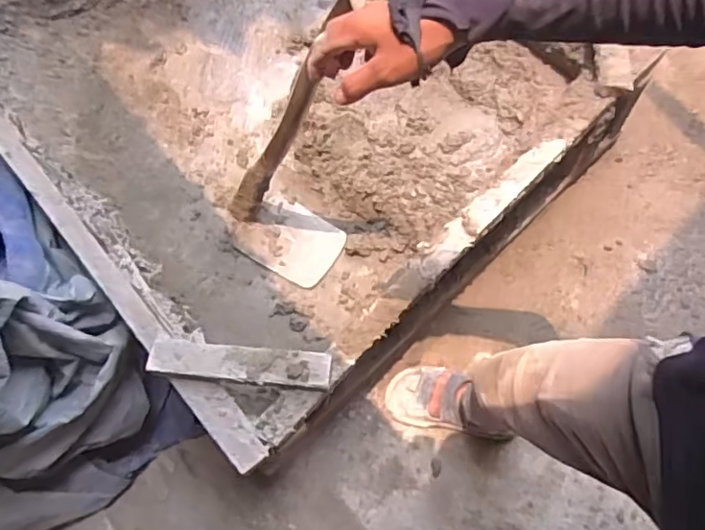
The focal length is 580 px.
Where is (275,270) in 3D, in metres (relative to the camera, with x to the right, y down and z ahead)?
(-0.167, 0.006, 1.333)

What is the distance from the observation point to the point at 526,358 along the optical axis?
2.429 feet

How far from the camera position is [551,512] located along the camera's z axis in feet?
3.940

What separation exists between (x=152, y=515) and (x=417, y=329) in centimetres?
64.7

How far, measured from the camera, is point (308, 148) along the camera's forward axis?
4.595ft

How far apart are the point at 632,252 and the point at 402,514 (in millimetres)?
811

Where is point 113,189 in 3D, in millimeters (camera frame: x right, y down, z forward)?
(-542, -179, 1377)

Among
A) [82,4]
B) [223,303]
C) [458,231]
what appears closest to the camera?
[458,231]

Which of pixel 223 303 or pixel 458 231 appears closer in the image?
pixel 458 231

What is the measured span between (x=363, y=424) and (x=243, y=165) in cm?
68.1

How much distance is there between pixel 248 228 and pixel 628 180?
993 millimetres

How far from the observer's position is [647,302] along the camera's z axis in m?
1.345

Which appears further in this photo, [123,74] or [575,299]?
[123,74]

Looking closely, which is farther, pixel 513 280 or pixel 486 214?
pixel 513 280

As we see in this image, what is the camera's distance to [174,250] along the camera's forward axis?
4.346 feet

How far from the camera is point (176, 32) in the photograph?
1.613m

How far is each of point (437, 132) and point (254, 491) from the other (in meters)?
0.863

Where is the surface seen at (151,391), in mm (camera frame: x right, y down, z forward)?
(-395, 243, 1241)

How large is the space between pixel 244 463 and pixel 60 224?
20.81 inches

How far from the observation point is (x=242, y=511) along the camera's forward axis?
1.238 meters

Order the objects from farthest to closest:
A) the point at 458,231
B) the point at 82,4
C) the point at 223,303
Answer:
the point at 82,4 → the point at 223,303 → the point at 458,231

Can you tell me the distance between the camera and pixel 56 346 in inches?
38.40

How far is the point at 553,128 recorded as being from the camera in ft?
3.679
